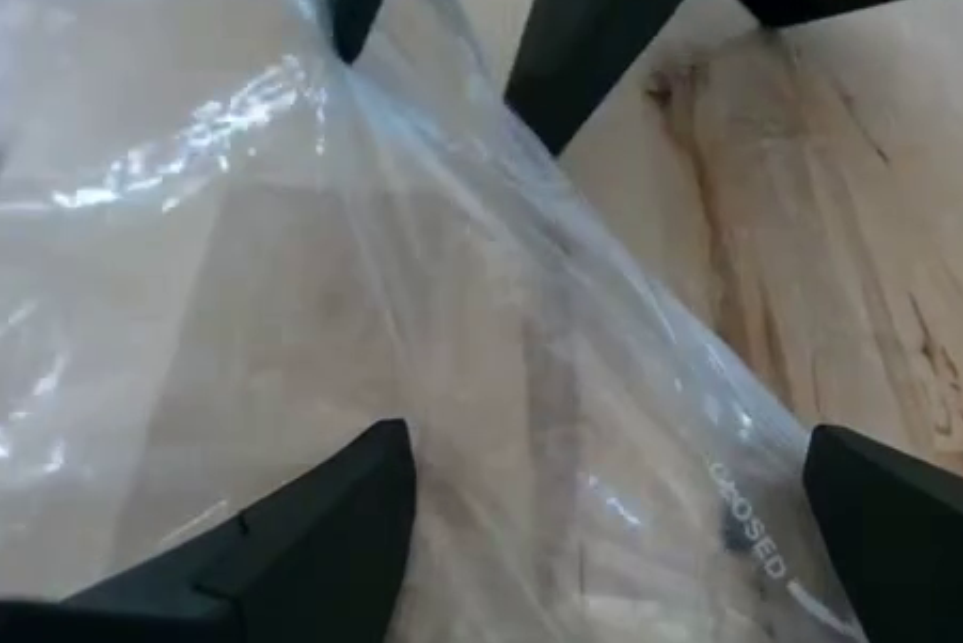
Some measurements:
end effector approach distance the bag at x=195, y=289 - 0.020 meters
wrist-cam end effector alignment to the bag at x=195, y=289 - left by 0.072 meters; up by 0.023 meters
